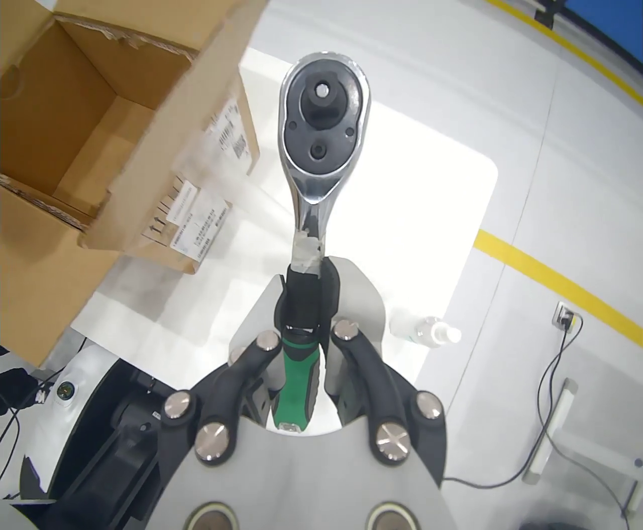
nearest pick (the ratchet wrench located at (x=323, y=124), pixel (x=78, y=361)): The ratchet wrench located at (x=323, y=124)
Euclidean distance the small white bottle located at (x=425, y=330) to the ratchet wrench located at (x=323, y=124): 268 millimeters
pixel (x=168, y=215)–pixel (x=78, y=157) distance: 329 millimeters
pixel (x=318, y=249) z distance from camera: 117 millimeters
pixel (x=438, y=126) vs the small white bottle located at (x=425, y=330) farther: Pixel (x=438, y=126)
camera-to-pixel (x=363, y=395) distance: 70 millimeters
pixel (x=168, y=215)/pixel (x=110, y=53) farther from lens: Pixel (x=110, y=53)
